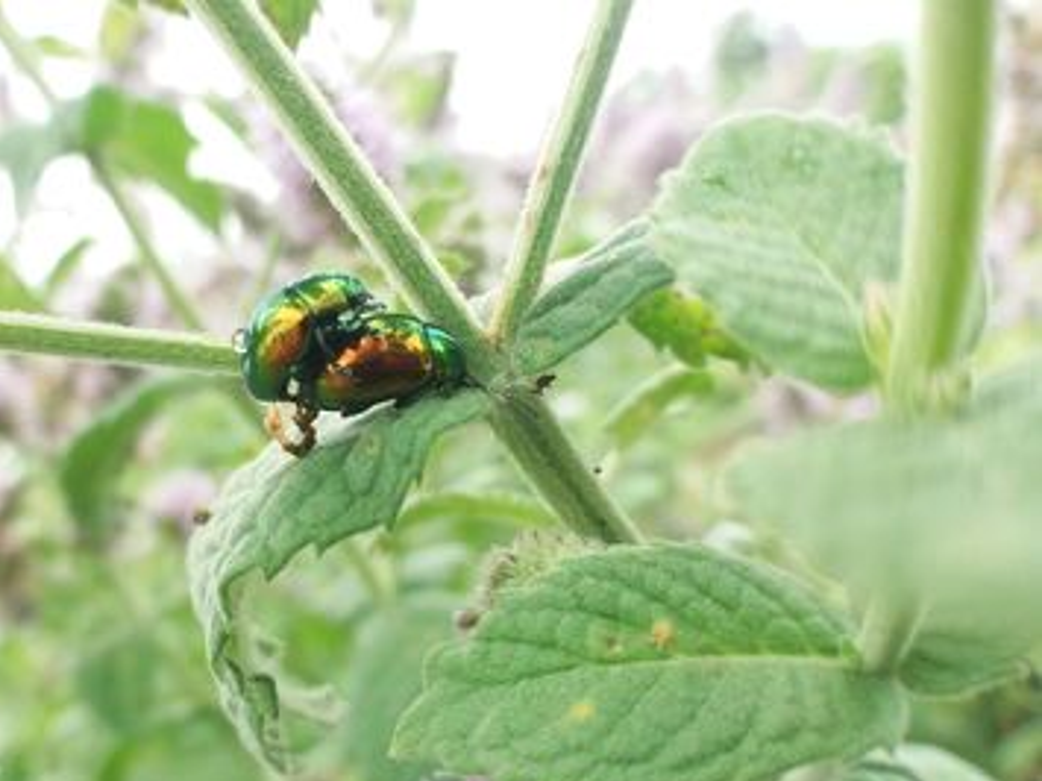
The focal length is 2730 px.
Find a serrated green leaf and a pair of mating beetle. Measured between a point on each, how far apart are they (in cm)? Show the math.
Serrated green leaf: at (647, 682), depth ~ 14.9 cm
Pair of mating beetle: at (339, 353), depth ~ 15.6 cm
Gap across the image ~ 2.5 cm
Depth gap = 15.6 - 14.9 = 0.7 cm
Straight-line distance = sqrt(gap across the image**2 + depth gap**2) = sqrt(2.5**2 + 0.7**2) = 2.6 cm
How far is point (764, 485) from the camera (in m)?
0.11
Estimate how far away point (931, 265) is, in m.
0.12
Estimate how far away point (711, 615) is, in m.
0.15
